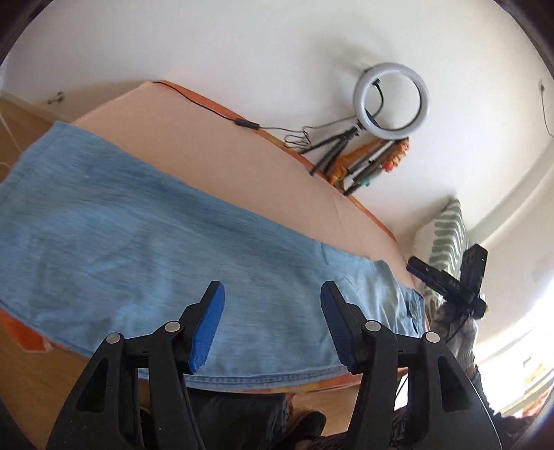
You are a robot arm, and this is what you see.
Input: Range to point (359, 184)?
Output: 63.8 centimeters.
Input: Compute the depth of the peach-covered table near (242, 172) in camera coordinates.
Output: 32.5 centimeters.
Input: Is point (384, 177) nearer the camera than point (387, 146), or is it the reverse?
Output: Point (387, 146).
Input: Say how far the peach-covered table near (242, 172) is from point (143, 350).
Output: 29.8 centimeters.
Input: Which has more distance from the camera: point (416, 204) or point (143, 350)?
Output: Point (416, 204).
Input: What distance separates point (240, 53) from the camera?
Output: 42.8 centimeters.
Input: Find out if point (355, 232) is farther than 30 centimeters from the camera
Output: Yep.
